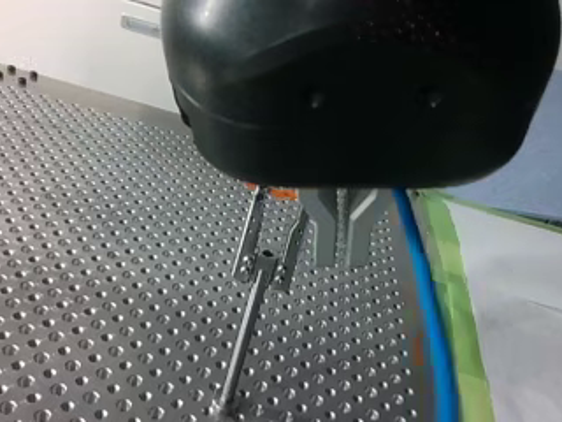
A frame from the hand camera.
Input: What depth would a depth sensor at the camera report for the clip at <266, 262>, in cm? No need to be exact. Tell me briefly.
Output: 29 centimeters or so.
Input: Verify: pixel <213, 215> has smaller depth from the camera than pixel <527, 394>. Reply YES or NO.
Output: NO
Input: Depth check: which is nearer the camera, pixel <457, 210> or pixel <252, 382>? Tell me briefly.
Output: Looks like pixel <252, 382>.
Input: what depth is pixel <109, 164> at
Use cm. No need to be exact. Tell me briefly.
Output: Depth: 58 centimeters.
Input: For my depth test, please say which of pixel <466, 341> and pixel <559, 108> is the farther object. Tell me briefly.
Output: That's pixel <559, 108>.
Input: Please give distance of pixel <109, 164> from the clip at <266, 262>. Use cm. No need to be exact. Tell me briefly.
Output: I'd say 35 centimeters.
